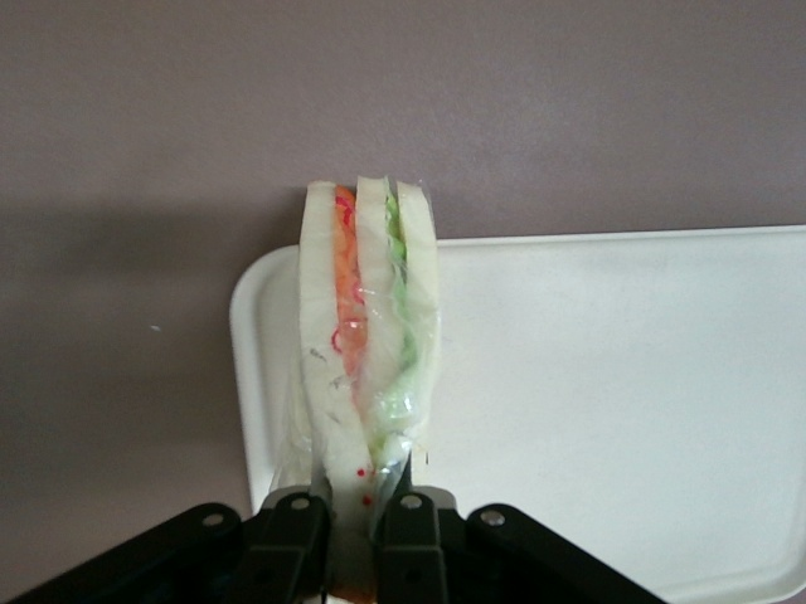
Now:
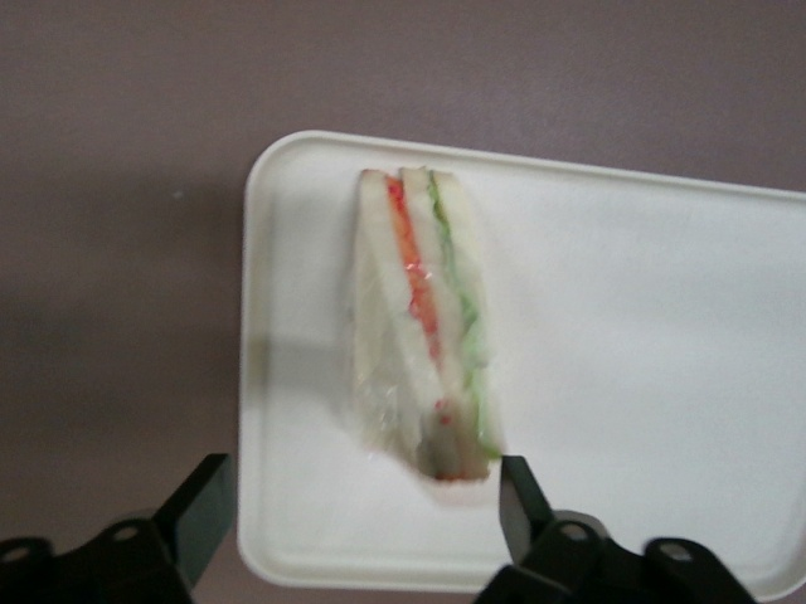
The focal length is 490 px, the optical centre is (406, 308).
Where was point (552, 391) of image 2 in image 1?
[562, 449]
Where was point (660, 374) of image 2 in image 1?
[660, 412]
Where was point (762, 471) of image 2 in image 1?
[764, 480]
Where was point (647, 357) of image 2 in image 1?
[646, 399]
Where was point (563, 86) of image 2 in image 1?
[533, 159]
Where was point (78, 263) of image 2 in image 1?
[55, 416]
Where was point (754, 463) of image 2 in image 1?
[756, 475]
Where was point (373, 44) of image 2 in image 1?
[339, 147]
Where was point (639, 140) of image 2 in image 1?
[611, 199]
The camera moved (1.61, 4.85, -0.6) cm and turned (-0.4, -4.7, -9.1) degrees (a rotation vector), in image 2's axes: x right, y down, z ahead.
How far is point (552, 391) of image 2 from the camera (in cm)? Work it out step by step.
Same point in image 1: (562, 449)
Lens distortion: small
Without the rotation = (562, 449) rotated by (0.4, 4.7, 9.1) degrees = (582, 476)
Shift in y = 476 − 391 = 85 px
Pixels from centre = 476 − 308 = 168 px
Depth = (focal length × move down − pixels from centre × move ahead) ÷ shift = (490 × 4.85 − 168 × (-0.6)) ÷ 85 = (2376.5 − (-100.8)) ÷ 85 = 2477.3 ÷ 85 = 29.1 cm
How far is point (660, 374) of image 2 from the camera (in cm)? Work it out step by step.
Same point in image 1: (660, 412)
Lens distortion: small
Without the rotation = (660, 412) rotated by (0.4, 4.7, 9.1) degrees = (692, 457)
Shift in y = 457 − 374 = 83 px
Pixels from centre = 457 − 308 = 149 px
Depth = (focal length × move down − pixels from centre × move ahead) ÷ shift = (490 × 4.85 − 149 × (-0.6)) ÷ 83 = (2376.5 − (-89.4)) ÷ 83 = 2465.9 ÷ 83 = 29.7 cm
